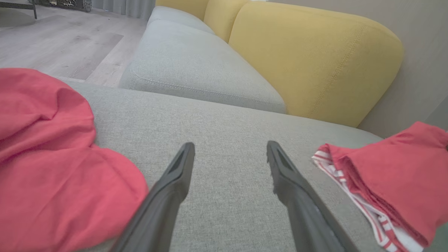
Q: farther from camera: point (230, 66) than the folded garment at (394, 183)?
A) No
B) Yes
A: B
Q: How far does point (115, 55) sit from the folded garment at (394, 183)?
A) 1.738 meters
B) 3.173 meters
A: A
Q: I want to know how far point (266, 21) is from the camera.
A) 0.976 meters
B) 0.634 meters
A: A
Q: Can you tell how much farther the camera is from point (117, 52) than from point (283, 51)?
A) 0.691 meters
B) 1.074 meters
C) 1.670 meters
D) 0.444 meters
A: A
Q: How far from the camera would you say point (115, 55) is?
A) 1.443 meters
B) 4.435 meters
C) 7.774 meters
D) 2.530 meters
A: A
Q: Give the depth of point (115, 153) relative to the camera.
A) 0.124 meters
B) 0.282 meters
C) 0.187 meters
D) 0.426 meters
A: C
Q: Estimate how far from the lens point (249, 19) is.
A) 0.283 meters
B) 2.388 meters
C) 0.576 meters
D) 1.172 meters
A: D
